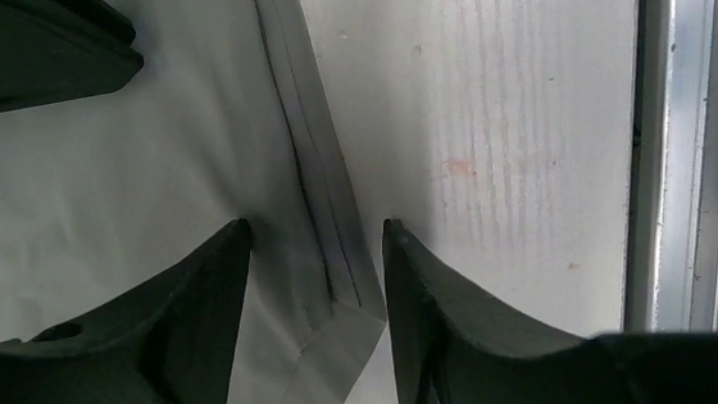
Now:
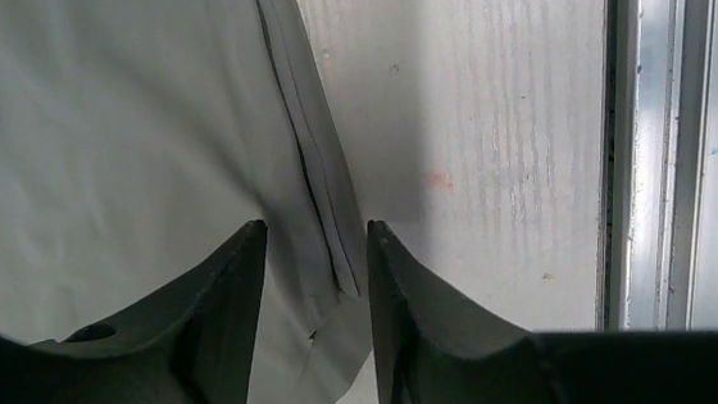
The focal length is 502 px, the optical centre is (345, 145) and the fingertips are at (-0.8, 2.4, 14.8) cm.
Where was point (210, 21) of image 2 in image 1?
[202, 15]
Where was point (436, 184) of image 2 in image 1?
[458, 172]
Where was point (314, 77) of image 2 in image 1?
[314, 72]
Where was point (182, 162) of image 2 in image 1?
[163, 164]
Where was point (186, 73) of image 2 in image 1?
[173, 70]
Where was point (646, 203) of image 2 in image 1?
[677, 187]
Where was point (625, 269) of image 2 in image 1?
[653, 257]
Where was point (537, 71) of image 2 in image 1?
[566, 50]
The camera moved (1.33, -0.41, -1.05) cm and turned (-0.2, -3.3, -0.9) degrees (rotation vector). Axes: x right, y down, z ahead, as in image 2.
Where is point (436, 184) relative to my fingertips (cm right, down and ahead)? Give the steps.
In image 1: (458, 172)
Lens distortion: small
With the camera's turn undone = (458, 172) rotated by (0.2, 3.3, 0.9) degrees = (488, 173)
Shift in x = 488 - 436 = 52 px
Pixels from centre = 488 - 345 = 143 px
Depth = (focal length * move right - pixels from centre * move ahead) / shift = (502 * 1.33 - 143 * (-1.05)) / 52 = (667.66 - (-150.15)) / 52 = 817.81 / 52 = 15.7 cm
Right of the camera = (x - centre x) * depth / focal length = (436 - 345) * 15.7 / 502 = 2.8 cm
Down from the camera = (y - centre y) * depth / focal length = (184 - 145) * 15.7 / 502 = 1.2 cm
Offset = (right, down, depth) - fingertips = (2.8, 1.2, 15.7) - (-0.8, 2.4, 14.8) = (3.6, -1.2, 0.9) cm
Is that point where the fingertips would close? maybe
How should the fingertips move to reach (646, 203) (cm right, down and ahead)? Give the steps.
In image 1: (677, 187)
Lens distortion: small
With the camera's turn undone = (677, 187) rotated by (0.2, 3.3, 0.9) degrees = (719, 193)
Shift in x = 719 - 646 = 73 px
Pixels from centre = 719 - 345 = 374 px
Depth = (focal length * move right - pixels from centre * move ahead) / shift = (502 * 1.33 - 374 * (-1.05)) / 73 = (667.66 - (-392.7)) / 73 = 1060.36 / 73 = 14.5 cm
Right of the camera = (x - centre x) * depth / focal length = (646 - 345) * 14.5 / 502 = 8.7 cm
Down from the camera = (y - centre y) * depth / focal length = (203 - 145) * 14.5 / 502 = 1.7 cm
Offset = (right, down, depth) - fingertips = (8.7, 1.7, 14.5) - (-0.8, 2.4, 14.8) = (9.5, -0.7, -0.3) cm
Is that point where the fingertips would close? no
